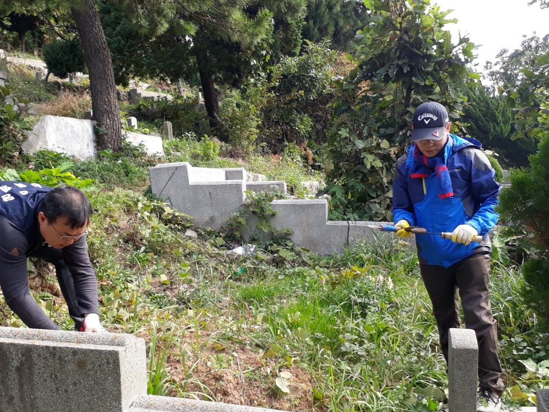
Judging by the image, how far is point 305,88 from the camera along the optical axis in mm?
14868

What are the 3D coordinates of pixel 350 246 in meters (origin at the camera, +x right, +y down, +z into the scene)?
(0.87, 0.47, 6.36)

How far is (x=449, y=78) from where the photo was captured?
6403 millimetres

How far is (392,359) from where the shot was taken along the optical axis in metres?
3.58

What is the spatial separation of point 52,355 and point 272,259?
163 inches

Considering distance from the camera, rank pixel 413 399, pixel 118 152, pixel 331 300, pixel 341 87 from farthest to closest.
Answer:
pixel 118 152
pixel 341 87
pixel 331 300
pixel 413 399

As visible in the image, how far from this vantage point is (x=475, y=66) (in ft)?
20.8

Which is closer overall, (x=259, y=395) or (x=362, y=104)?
(x=259, y=395)

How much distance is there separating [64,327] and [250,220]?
352 centimetres

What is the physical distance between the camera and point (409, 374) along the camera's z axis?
3.49 meters

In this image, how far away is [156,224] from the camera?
6040mm

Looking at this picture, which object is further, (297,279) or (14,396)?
(297,279)

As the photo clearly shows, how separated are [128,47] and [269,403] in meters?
13.6

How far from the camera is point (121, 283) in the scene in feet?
15.1

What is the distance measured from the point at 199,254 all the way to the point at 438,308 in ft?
10.4

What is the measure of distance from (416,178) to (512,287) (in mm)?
1549

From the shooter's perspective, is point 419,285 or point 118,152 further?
point 118,152

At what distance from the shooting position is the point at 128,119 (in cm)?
1200

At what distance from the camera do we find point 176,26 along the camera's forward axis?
953 centimetres

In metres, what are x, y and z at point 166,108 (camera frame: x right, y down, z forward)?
(-3.03, -2.73, 15.38)

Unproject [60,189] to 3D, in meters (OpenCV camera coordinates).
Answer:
(-1.08, -0.08, 2.72)

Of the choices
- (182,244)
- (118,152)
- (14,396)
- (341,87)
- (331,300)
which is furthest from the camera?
(118,152)

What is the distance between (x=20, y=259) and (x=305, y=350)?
1.89 m
